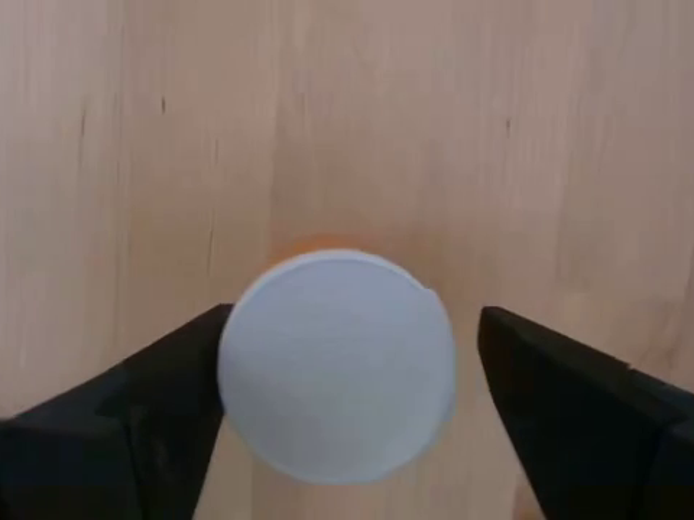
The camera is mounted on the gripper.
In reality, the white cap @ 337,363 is 4.4 cm wide.
